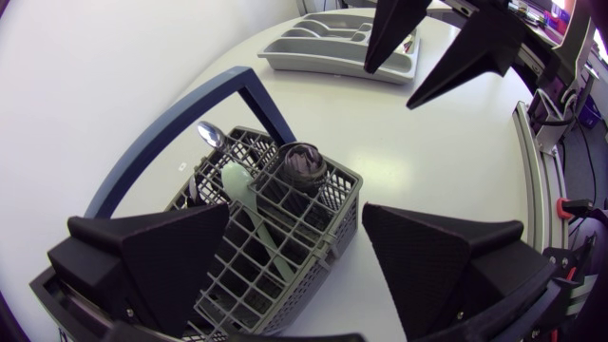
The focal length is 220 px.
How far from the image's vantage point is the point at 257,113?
0.474ft

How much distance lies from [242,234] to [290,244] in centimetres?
3.6

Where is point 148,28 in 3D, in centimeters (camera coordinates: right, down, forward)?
(-43.9, -38.1, 45.1)

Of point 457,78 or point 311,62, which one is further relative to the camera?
point 311,62

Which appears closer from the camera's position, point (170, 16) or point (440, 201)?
point (440, 201)

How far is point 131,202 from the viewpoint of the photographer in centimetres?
38.2

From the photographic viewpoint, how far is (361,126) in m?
0.34

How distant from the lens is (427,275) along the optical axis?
0.05 metres

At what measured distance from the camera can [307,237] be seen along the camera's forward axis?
5.40 inches

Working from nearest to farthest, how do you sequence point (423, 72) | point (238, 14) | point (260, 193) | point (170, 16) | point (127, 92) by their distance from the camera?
point (260, 193) → point (423, 72) → point (127, 92) → point (170, 16) → point (238, 14)

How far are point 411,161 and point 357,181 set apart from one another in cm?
17.2

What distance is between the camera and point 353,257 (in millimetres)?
225

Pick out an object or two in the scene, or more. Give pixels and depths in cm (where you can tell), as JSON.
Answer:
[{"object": "metal spoon", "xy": [211, 136], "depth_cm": 19.1}, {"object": "basket", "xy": [285, 247]}, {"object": "dark utensil", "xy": [301, 165], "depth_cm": 14.8}, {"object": "pale green utensil", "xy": [249, 203], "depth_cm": 16.0}]

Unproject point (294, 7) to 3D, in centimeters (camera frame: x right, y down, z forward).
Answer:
(0.0, -86.0, 104.0)

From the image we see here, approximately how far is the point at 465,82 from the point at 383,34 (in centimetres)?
5.9

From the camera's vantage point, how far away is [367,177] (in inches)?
11.07

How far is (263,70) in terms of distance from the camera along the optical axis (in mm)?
529

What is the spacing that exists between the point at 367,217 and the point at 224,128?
1.253 ft
